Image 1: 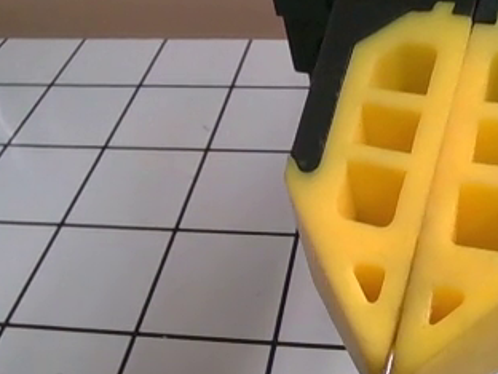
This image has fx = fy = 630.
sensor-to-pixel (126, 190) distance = 57 centimetres
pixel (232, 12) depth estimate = 78 centimetres
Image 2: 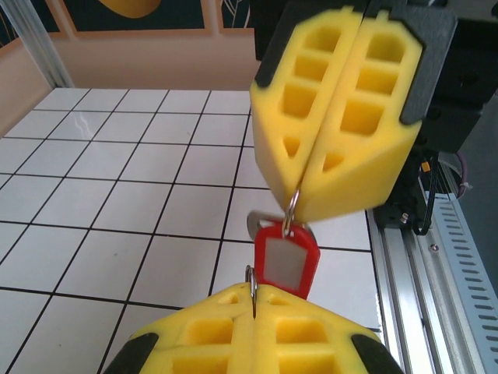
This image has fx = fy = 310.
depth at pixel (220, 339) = 7 centimetres
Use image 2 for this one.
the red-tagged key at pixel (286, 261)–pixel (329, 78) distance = 6 centimetres
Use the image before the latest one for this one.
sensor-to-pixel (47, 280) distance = 50 centimetres
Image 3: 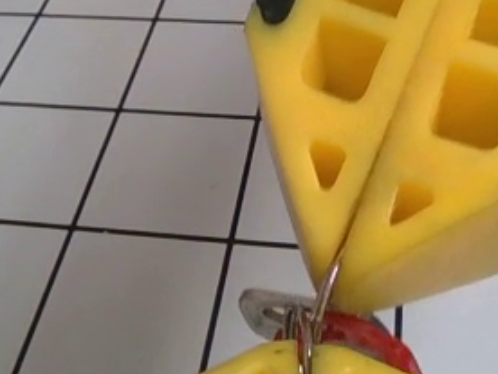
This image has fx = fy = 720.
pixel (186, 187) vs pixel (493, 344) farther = pixel (186, 187)
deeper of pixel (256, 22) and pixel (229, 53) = pixel (229, 53)
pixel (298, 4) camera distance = 10 centimetres
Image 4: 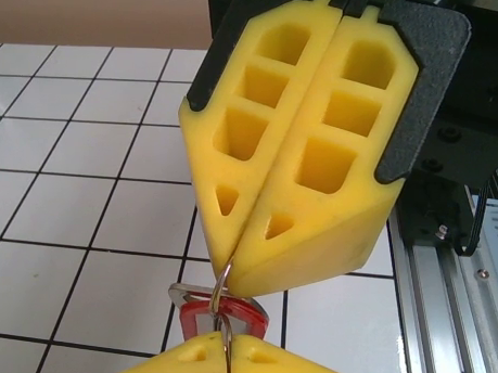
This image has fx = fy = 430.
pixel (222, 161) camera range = 9 centimetres
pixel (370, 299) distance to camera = 39 centimetres
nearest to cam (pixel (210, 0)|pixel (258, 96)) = pixel (258, 96)
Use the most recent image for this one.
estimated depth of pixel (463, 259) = 42 centimetres
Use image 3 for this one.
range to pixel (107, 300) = 42 centimetres
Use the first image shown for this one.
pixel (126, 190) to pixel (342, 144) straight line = 47 centimetres
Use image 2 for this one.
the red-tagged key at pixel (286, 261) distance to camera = 10 centimetres
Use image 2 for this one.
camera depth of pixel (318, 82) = 10 centimetres
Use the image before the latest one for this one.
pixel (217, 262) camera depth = 42 centimetres
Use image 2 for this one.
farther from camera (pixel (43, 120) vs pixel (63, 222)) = pixel (43, 120)
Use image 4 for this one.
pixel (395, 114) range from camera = 9 centimetres
